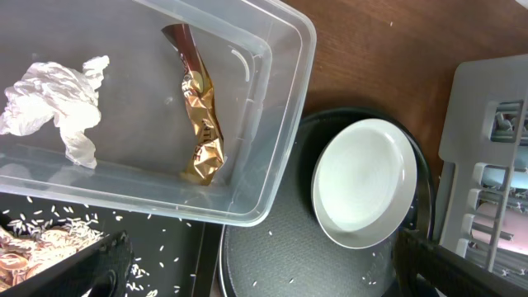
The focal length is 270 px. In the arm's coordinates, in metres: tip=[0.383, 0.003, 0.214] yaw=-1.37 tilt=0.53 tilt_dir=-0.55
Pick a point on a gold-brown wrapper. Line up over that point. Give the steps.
Gold-brown wrapper: pixel (206, 162)
Spot straight below the gripper: (193, 167)
Gap right in the picture ≈ 0.013 m
Gap up in the picture ≈ 0.005 m
Picture right, in the arm's axes = (cos(yaw), sin(yaw)) = (cos(-1.37), sin(-1.37)) = (0.199, -0.980)
Picture up, in the arm's axes = (-sin(yaw), cos(yaw)) = (0.980, 0.199)
Move = gap right * picture right + gap up * picture up = 0.013 * (0.199, -0.980) + 0.005 * (0.980, 0.199) = (0.007, -0.012) m
Target = tip + move = (0.383, 0.003) + (0.007, -0.012) = (0.390, -0.009) m
Length of the move = sqrt(0.007^2 + (-0.012)^2) = 0.014 m
Lined up before the move (within 0.02 m)? 0.014 < 0.02, so yes
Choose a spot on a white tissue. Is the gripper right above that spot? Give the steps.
White tissue: pixel (54, 93)
Spot straight below the gripper: (193, 167)
Gap right in the picture ≈ -0.110 m
Gap up in the picture ≈ 0.066 m
Picture right, in the arm's axes = (cos(yaw), sin(yaw)) = (cos(-1.37), sin(-1.37)) = (0.199, -0.980)
Picture up, in the arm's axes = (-sin(yaw), cos(yaw)) = (0.980, 0.199)
Move = gap right * picture right + gap up * picture up = -0.110 * (0.199, -0.980) + 0.066 * (0.980, 0.199) = (0.043, 0.121) m
Target = tip + move = (0.383, 0.003) + (0.043, 0.121) = (0.426, 0.124) m
Length of the move = sqrt(0.043^2 + 0.121^2) = 0.128 m
Lined up (within 0.02 m)? 0.128 >= 0.02, so no
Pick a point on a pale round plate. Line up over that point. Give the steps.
Pale round plate: pixel (364, 181)
Spot straight below the gripper: (193, 167)
Gap right in the picture ≈ 0.251 m
Gap up in the picture ≈ -0.037 m
Picture right, in the arm's axes = (cos(yaw), sin(yaw)) = (cos(-1.37), sin(-1.37)) = (0.199, -0.980)
Picture up, in the arm's axes = (-sin(yaw), cos(yaw)) = (0.980, 0.199)
Move = gap right * picture right + gap up * picture up = 0.251 * (0.199, -0.980) + (-0.037) * (0.980, 0.199) = (0.014, -0.253) m
Target = tip + move = (0.383, 0.003) + (0.014, -0.253) = (0.397, -0.250) m
Length of the move = sqrt(0.014^2 + (-0.253)^2) = 0.253 m
Lined up before the move (within 0.02 m)? 0.253 >= 0.02, so no
